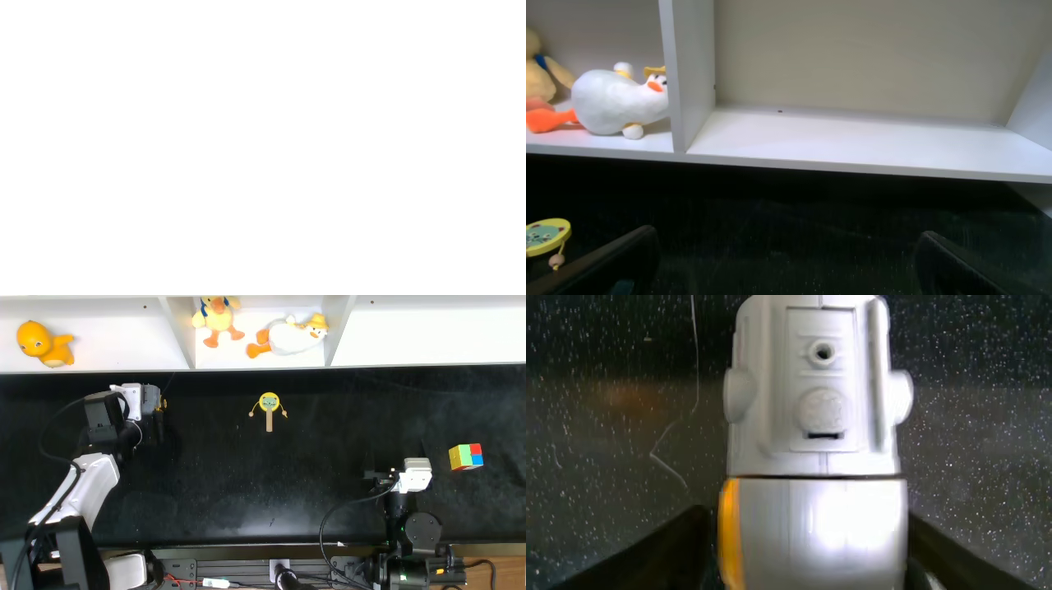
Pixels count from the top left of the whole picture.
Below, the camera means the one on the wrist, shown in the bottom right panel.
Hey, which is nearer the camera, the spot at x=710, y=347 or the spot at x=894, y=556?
the spot at x=894, y=556
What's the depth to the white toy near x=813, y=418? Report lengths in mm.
about 71 mm
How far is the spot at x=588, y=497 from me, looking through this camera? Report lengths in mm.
about 121 mm
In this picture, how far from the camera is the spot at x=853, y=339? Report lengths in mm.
about 76 mm
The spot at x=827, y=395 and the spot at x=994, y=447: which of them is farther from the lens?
the spot at x=994, y=447
